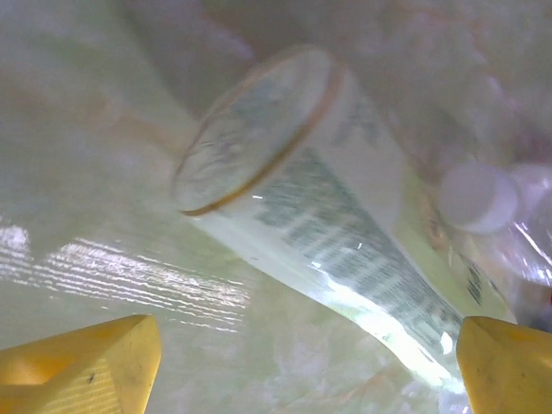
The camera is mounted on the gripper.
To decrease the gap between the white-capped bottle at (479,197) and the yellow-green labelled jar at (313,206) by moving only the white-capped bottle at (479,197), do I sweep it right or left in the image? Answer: left
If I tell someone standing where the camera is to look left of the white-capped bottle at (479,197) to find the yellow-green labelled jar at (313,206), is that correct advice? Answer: yes
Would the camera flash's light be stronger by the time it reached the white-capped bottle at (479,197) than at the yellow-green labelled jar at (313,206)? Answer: no
